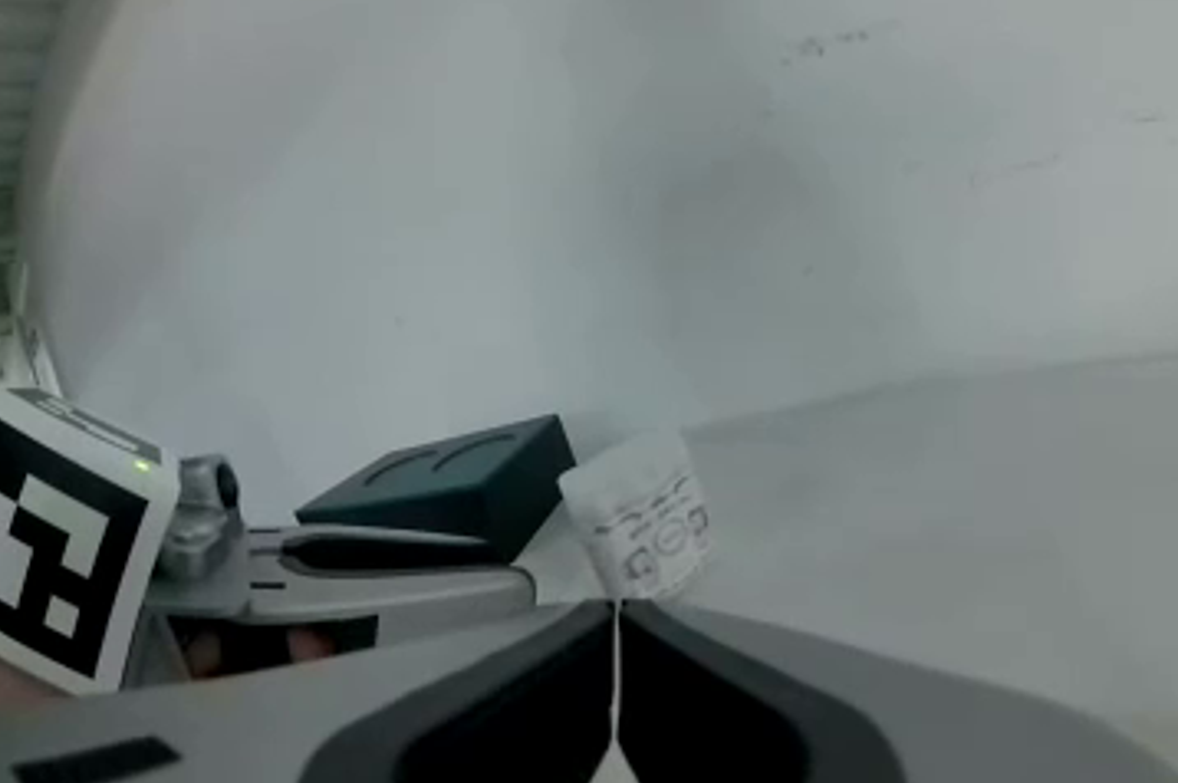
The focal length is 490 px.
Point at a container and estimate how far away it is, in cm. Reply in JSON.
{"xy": [640, 514], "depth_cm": 24.7}
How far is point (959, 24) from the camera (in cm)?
32.2
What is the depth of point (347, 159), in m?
0.577
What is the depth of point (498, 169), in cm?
50.5
